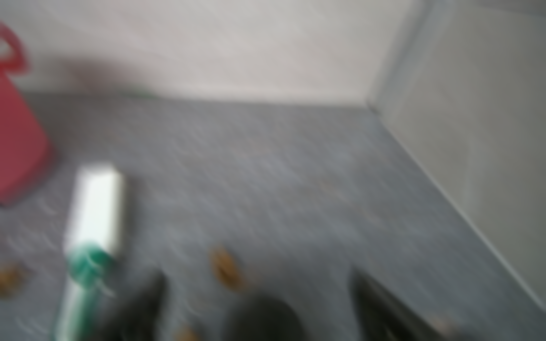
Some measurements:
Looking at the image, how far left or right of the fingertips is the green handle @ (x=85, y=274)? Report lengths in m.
0.136 left

